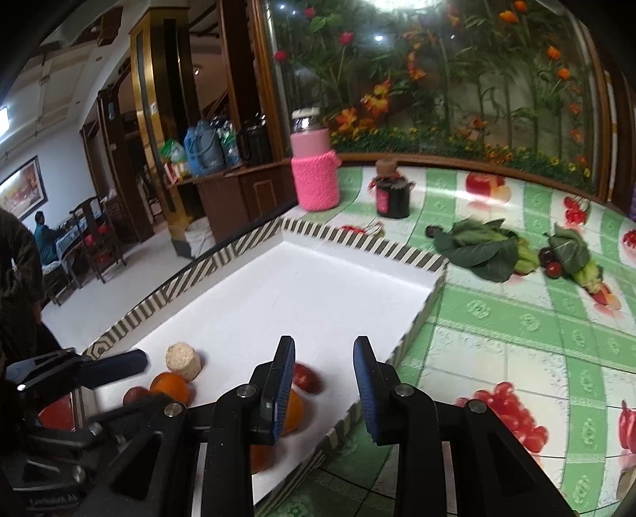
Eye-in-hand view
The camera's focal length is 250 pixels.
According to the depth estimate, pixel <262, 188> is 131.4 centimetres from the camera.
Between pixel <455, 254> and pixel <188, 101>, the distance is 224.3 centimetres.
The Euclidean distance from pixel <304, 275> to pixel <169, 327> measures 16.0 centimetres.
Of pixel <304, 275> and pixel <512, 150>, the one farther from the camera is pixel <512, 150>.
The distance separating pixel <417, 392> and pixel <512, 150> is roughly 122.9 centimetres.
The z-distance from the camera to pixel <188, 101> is 140.4 centimetres.
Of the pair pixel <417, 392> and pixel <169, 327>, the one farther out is pixel <169, 327>.
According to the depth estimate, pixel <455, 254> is 24.6 centimetres from the camera.
